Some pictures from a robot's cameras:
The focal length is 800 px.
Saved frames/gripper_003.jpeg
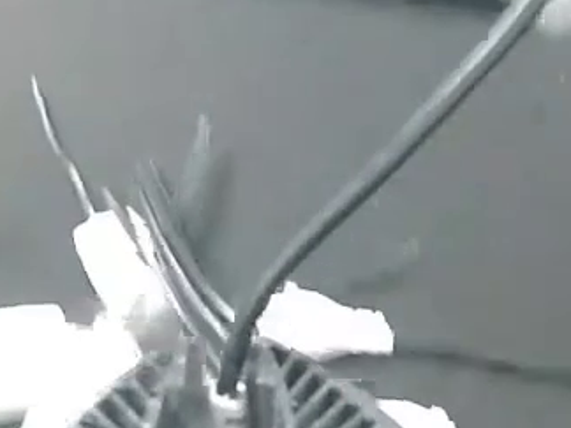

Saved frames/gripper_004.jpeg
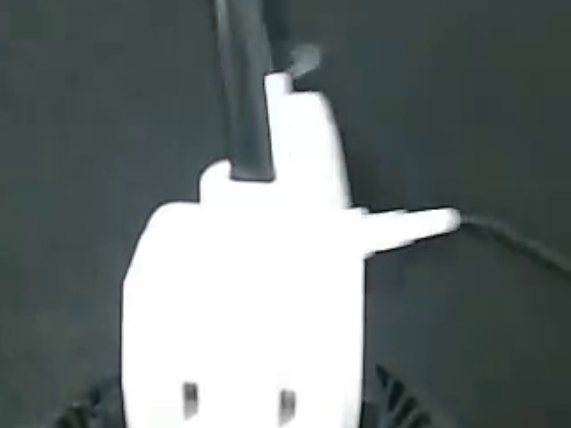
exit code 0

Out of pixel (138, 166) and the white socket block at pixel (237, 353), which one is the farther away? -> pixel (138, 166)
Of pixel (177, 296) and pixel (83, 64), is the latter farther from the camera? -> yes
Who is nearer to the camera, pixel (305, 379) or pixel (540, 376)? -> pixel (305, 379)
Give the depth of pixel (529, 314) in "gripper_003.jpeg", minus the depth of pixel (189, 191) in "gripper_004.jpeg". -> 7.8 centimetres
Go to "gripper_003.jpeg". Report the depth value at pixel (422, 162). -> 37.3 centimetres
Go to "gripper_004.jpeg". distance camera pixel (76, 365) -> 22.0 centimetres
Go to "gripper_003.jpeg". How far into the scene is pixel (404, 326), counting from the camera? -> 30.2 centimetres
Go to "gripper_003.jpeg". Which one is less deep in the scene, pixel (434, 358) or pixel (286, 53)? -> pixel (434, 358)
